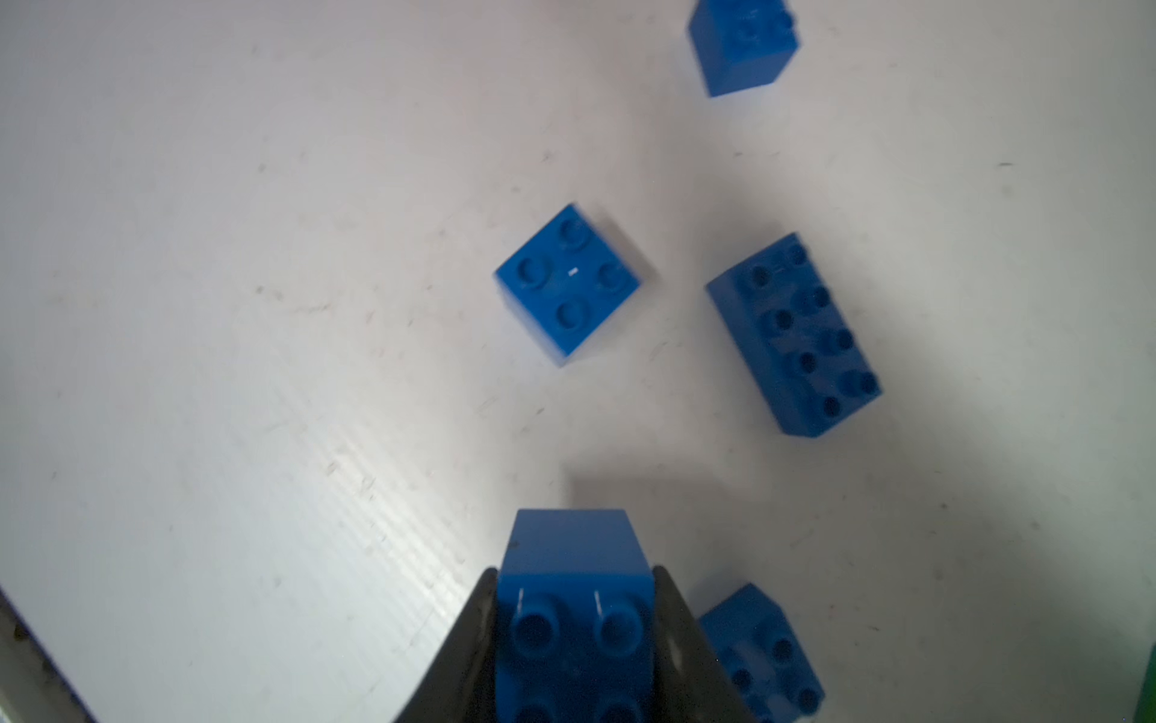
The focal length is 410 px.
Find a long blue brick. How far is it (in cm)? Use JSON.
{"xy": [794, 335], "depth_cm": 14.5}
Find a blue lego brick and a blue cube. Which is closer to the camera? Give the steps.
Blue lego brick: pixel (572, 558), depth ≈ 8.7 cm
Blue cube: pixel (566, 282), depth ≈ 11.8 cm
Comparison: 8.7 < 11.8
Answer: blue lego brick
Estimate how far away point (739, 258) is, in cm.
16.6
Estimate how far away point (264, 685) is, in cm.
13.4
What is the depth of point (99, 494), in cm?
13.4
